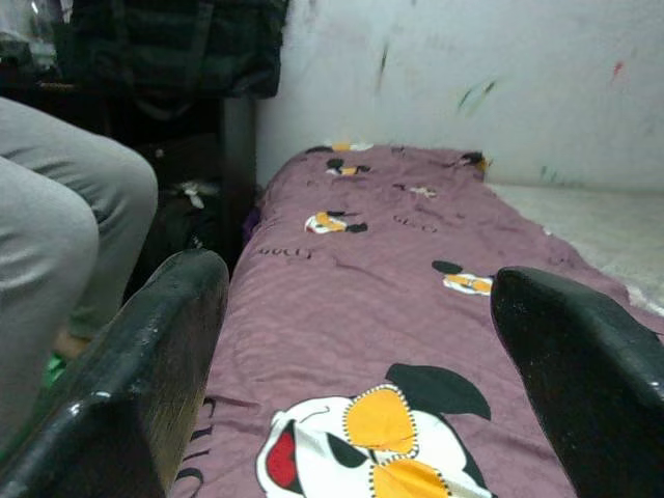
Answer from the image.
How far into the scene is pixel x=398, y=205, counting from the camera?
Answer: The distance from the camera to pixel x=398, y=205 is 101.0 centimetres.
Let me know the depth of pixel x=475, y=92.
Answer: The camera is separated from pixel x=475, y=92 by 135.4 centimetres.
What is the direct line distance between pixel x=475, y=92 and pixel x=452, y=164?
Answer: Pixel x=475, y=92 and pixel x=452, y=164 are 24.1 centimetres apart.
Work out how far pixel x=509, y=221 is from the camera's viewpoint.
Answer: Measured from the camera, pixel x=509, y=221 is 96.3 centimetres away.
